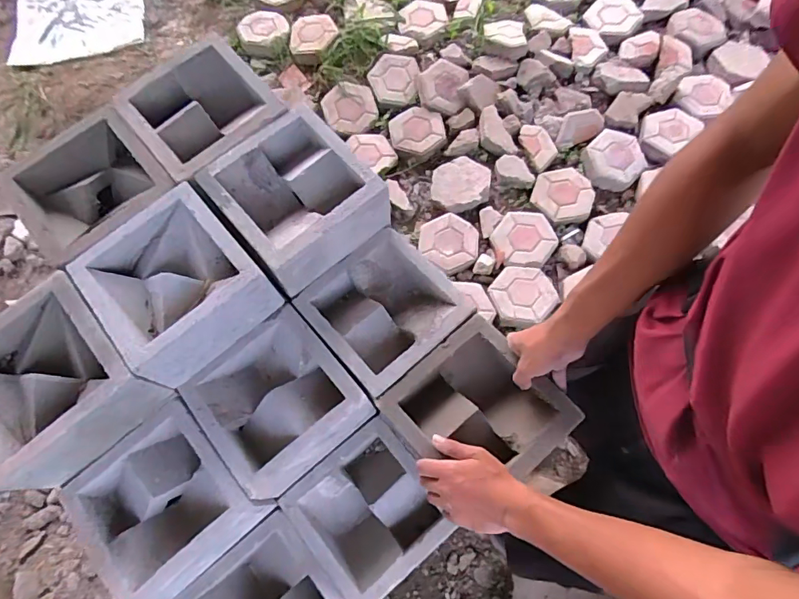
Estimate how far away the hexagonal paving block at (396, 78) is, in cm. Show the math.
Edge pixels: (393, 54), (393, 109)
Physical span ~ 21.1 cm
Span in pixels = 109 - 54 = 55 px
Focal length ~ 460 px
Depth = focal length * physical span / span in pixels = 460 * 21.1 / 55 = 176.5 cm
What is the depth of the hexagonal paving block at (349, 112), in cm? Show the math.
Edge pixels: (320, 108), (378, 108)
Physical span ~ 21.5 cm
Span in pixels = 378 - 320 = 58 px
Depth = focal length * physical span / span in pixels = 460 * 21.5 / 58 = 170.5 cm
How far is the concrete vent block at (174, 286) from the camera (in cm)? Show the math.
Edge pixels: (121, 225), (222, 354)
Physical span ~ 23.2 cm
Span in pixels = sqrt((222 - 121)**2 + (354 - 225)**2) = 164 px
Depth = focal length * physical span / span in pixels = 460 * 23.2 / 164 = 65.1 cm
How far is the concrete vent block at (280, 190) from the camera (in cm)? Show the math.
Edge pixels: (253, 136), (347, 257)
Physical span ~ 22.9 cm
Span in pixels = sqrt((347 - 253)**2 + (257 - 136)**2) = 153 px
Depth = focal length * physical span / span in pixels = 460 * 22.9 / 153 = 68.8 cm
